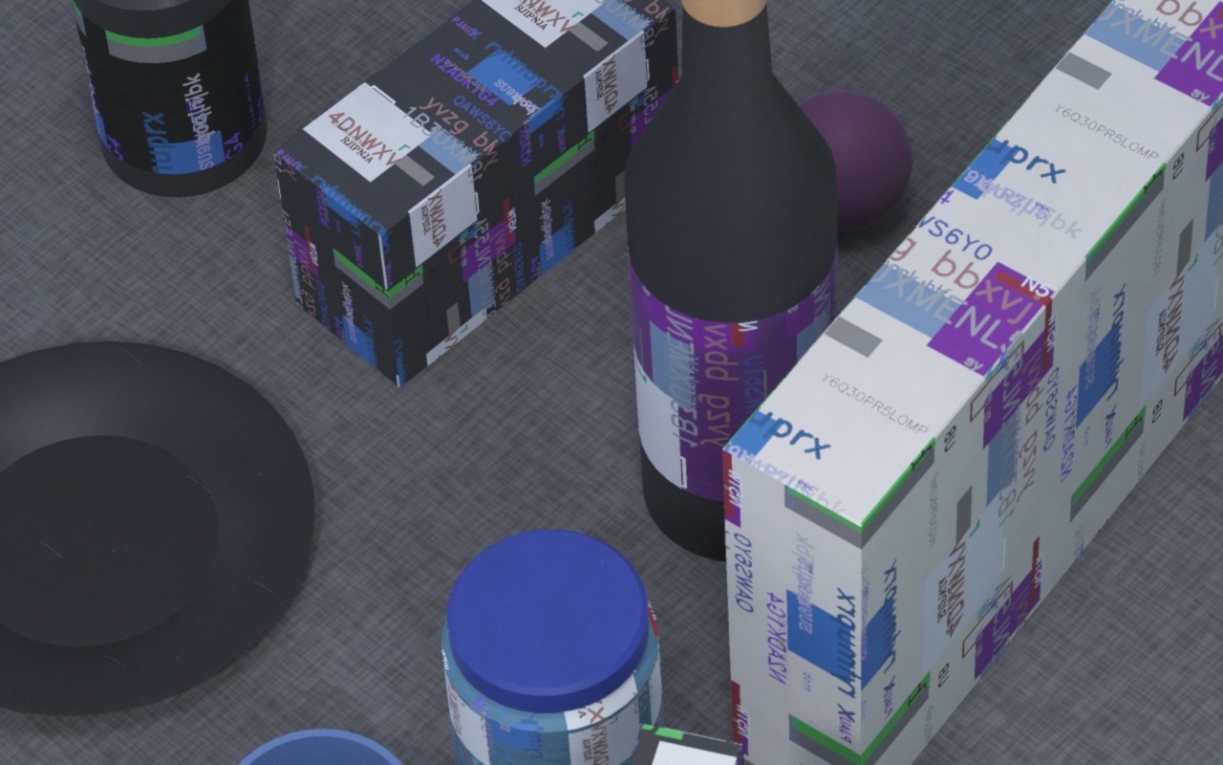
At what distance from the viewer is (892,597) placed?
1.65 m

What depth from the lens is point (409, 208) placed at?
5.895ft

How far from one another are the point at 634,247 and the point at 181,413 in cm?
24.5

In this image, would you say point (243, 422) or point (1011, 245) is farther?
point (243, 422)

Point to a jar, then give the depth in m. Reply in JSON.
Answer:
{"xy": [550, 653], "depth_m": 1.619}

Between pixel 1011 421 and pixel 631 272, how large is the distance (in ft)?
0.50

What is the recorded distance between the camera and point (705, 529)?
179.7cm

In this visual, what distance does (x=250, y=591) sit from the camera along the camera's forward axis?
1.80m

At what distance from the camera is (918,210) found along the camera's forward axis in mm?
1911

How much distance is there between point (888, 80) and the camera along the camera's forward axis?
1.95 m

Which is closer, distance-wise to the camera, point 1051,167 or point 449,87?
point 1051,167

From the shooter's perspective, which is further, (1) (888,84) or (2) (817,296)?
(1) (888,84)

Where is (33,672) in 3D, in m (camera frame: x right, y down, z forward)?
(-0.218, 0.109, 1.780)

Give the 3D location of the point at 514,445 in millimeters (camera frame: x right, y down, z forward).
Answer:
(-38, 24, 1849)

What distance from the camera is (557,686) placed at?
1.61m

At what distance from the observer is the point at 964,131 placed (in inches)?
76.19

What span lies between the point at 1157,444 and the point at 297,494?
1.090ft

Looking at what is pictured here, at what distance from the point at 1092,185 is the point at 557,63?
26.2 centimetres
